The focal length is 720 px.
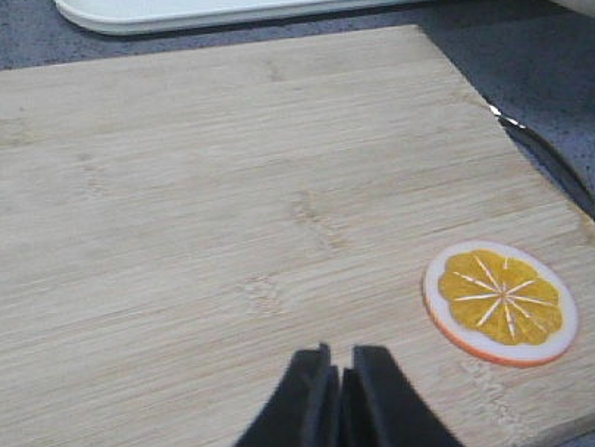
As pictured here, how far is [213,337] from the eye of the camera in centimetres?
24.9

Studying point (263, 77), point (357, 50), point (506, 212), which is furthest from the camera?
point (357, 50)

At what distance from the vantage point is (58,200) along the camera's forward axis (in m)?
0.28

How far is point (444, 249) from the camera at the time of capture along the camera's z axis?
282 millimetres

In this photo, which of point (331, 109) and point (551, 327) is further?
point (331, 109)

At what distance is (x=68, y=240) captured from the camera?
10.72 inches

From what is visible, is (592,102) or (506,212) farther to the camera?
(592,102)

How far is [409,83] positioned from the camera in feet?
1.20

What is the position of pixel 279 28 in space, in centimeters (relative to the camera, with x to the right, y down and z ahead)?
(-1.0, -11.3, 41.9)

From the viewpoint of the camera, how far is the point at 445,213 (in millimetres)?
302

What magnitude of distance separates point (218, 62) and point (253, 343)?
167 millimetres

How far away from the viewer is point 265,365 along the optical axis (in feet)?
0.80

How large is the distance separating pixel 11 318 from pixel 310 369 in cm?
16.5

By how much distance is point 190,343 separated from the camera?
0.807ft

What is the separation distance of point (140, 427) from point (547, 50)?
33.5 cm

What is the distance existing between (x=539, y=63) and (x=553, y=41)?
0.098ft

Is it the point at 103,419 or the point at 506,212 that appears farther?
the point at 506,212

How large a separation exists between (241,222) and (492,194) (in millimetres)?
112

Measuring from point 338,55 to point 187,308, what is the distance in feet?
0.59

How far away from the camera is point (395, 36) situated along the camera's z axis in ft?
1.30

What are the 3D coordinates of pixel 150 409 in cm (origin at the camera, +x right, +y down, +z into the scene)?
(-4.6, 5.8, 22.8)

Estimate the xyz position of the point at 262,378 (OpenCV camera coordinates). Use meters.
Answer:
(-0.012, 0.051, 0.239)

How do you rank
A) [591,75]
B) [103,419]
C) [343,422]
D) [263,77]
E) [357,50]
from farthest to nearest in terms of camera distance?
[591,75]
[357,50]
[263,77]
[103,419]
[343,422]
